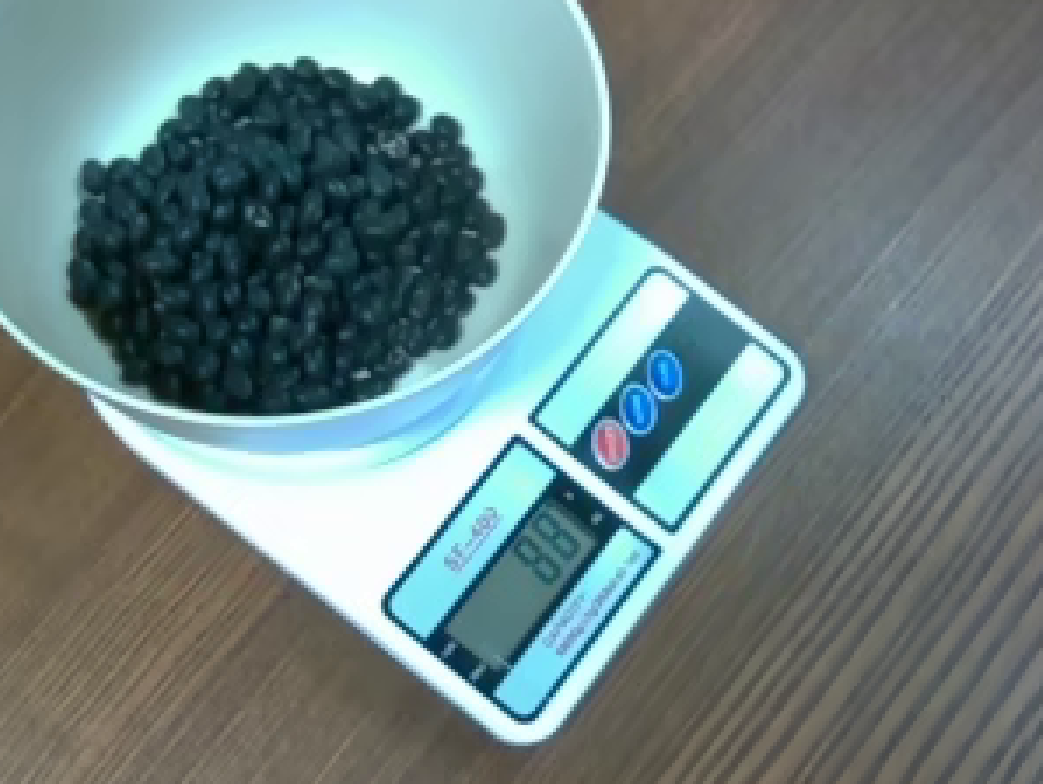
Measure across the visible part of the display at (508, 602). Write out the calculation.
Physical size ≈ 5.0 cm
Endpoints: (470, 652), (573, 520)
Size in the image = √((573 − 470)² + (652 − 520)²) = 167 px
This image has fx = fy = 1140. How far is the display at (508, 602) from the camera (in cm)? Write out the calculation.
Distance = focal length × physical size / size in the image = 1140 × 5.0 / 167 = 34.1 cm
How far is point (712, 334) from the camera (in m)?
0.352
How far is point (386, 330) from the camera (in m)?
0.320
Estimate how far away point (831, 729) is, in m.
0.340
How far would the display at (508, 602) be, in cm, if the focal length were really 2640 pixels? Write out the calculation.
Distance = focal length × physical size / size in the image = 2640 × 5.0 / 167 = 79.0 cm
